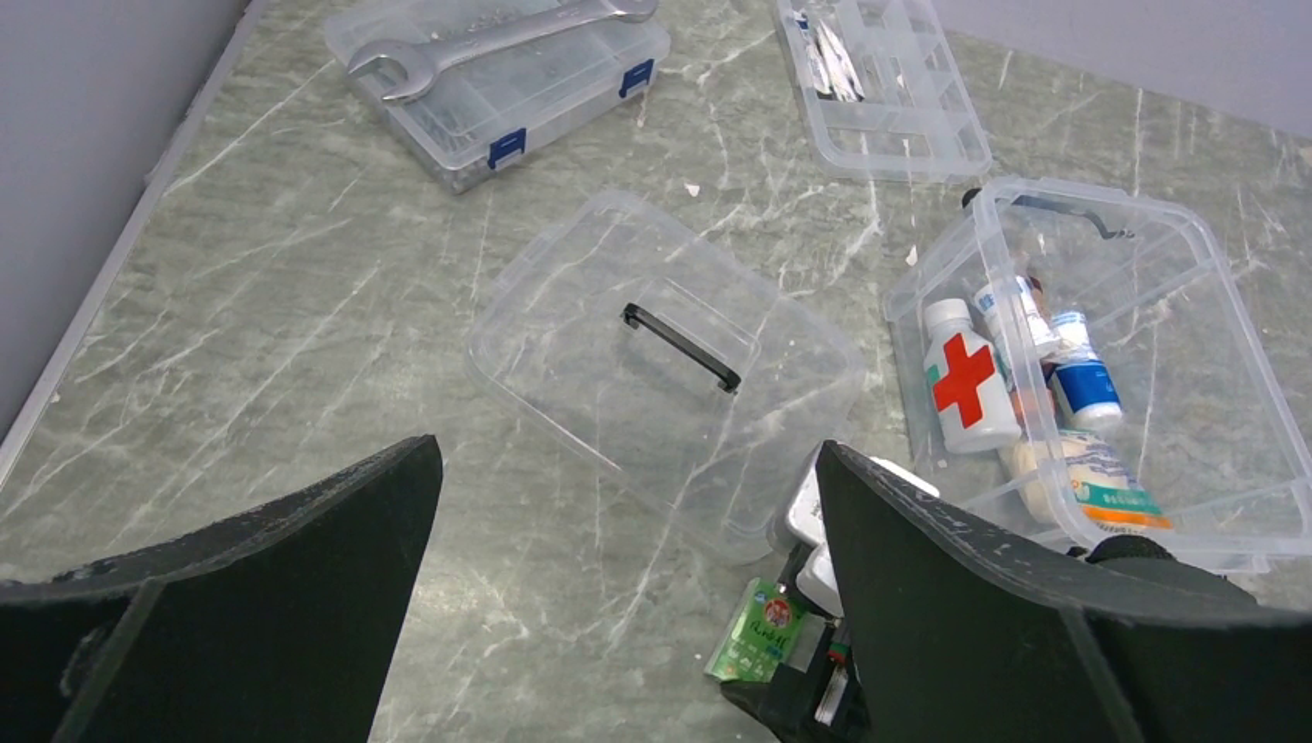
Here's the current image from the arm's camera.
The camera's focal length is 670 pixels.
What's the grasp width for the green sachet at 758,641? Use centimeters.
3.3 cm
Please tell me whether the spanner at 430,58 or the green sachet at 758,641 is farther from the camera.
the spanner
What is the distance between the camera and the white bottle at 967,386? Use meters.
0.397 m
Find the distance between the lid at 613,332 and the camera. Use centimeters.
42.8 cm
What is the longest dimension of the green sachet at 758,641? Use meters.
0.050 m
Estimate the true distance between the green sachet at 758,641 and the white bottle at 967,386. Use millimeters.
194 mm
